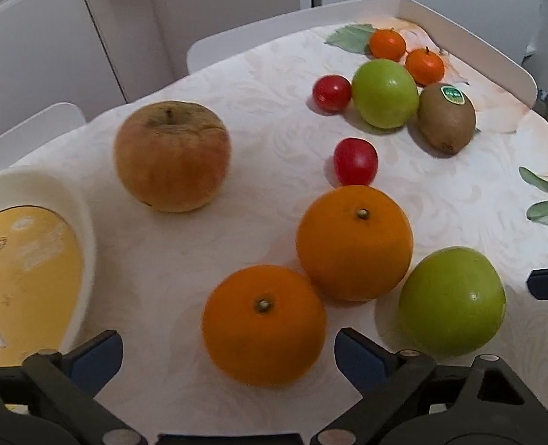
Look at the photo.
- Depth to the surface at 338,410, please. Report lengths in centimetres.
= 16.2
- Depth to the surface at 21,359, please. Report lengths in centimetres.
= 16.9
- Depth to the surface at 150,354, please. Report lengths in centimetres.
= 17.9
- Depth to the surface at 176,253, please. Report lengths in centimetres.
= 21.5
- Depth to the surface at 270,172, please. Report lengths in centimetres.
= 24.9
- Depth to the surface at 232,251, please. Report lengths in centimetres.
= 21.5
